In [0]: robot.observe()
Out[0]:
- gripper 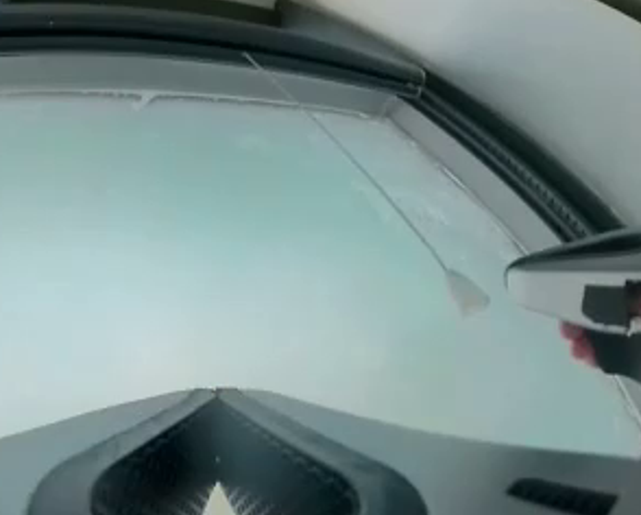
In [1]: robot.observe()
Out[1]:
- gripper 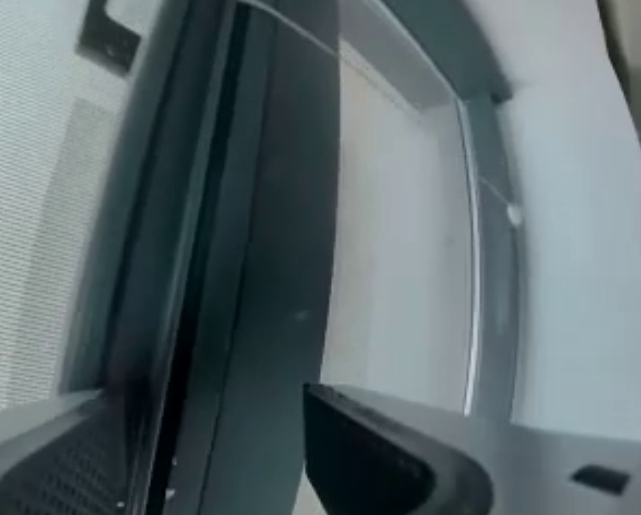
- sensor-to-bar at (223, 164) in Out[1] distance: 12.6 cm.
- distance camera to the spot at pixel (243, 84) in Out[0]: 44.7 cm.
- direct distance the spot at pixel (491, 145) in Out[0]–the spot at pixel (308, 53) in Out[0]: 31.7 cm.
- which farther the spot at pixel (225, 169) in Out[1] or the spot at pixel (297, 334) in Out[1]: The spot at pixel (297, 334) in Out[1].
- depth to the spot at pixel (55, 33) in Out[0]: 24.1 cm.
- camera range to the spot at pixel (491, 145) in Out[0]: 51.4 cm.
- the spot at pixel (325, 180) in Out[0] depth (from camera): 38.8 cm.
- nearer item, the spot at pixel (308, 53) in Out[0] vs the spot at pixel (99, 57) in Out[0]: The spot at pixel (99, 57) in Out[0].
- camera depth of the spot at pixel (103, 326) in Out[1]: 9.8 cm.
